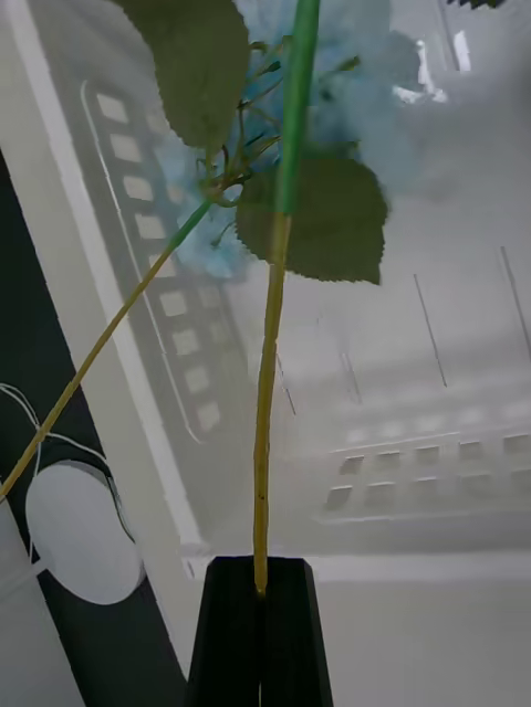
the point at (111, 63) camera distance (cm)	27.2
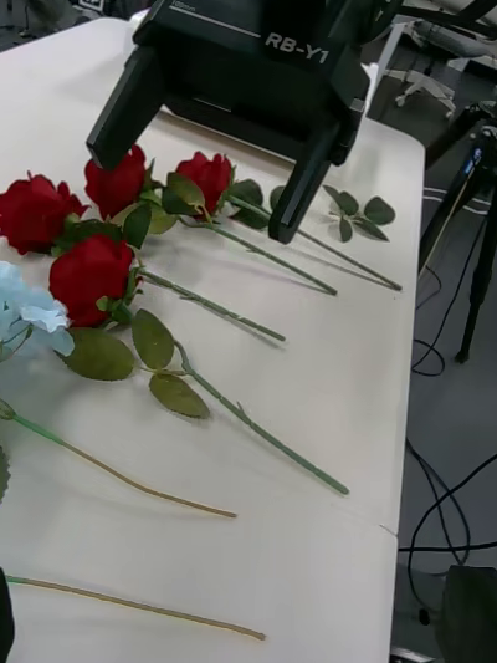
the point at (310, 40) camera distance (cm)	22.0
